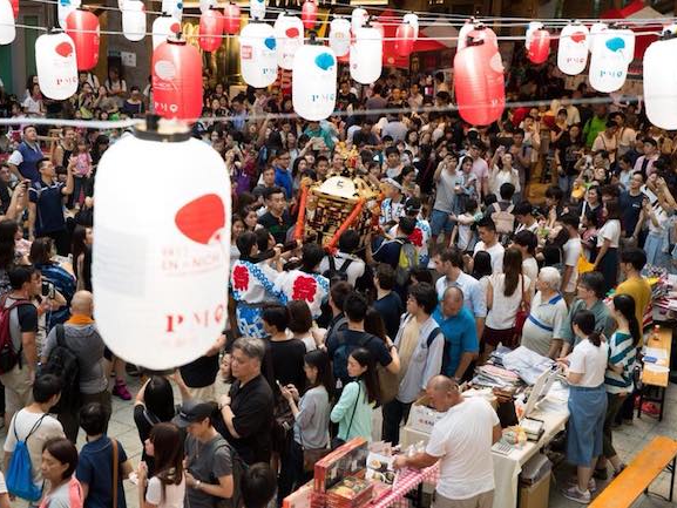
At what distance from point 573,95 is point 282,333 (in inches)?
667

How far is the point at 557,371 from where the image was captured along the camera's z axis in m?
7.16

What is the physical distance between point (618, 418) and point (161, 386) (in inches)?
195

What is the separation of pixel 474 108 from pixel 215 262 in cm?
481

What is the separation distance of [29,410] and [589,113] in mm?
15466

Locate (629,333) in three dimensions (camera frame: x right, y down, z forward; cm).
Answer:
(236, 65, 706)

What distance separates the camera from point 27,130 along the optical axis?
1181cm

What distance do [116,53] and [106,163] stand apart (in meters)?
20.3

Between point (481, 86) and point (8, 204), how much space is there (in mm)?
5922

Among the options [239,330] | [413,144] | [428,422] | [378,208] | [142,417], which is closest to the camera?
[142,417]

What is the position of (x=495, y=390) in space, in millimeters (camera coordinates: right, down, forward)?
(1241, 1074, 6876)

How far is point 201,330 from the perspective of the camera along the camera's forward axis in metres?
3.40

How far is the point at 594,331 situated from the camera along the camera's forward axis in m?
6.92

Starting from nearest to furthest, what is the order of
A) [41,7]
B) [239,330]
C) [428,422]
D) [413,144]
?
[428,422] → [239,330] → [413,144] → [41,7]

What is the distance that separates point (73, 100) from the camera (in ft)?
60.6

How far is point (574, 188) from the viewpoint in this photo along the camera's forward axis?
13.1 m

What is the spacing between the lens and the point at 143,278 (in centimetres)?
323

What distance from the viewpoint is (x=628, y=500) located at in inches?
253

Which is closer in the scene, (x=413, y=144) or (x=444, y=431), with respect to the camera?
(x=444, y=431)

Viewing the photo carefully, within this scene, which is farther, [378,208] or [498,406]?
[378,208]

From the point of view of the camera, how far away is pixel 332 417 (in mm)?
5918

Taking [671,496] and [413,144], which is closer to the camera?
[671,496]

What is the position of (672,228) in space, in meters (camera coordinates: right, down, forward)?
(4.13, -0.32, 10.79)
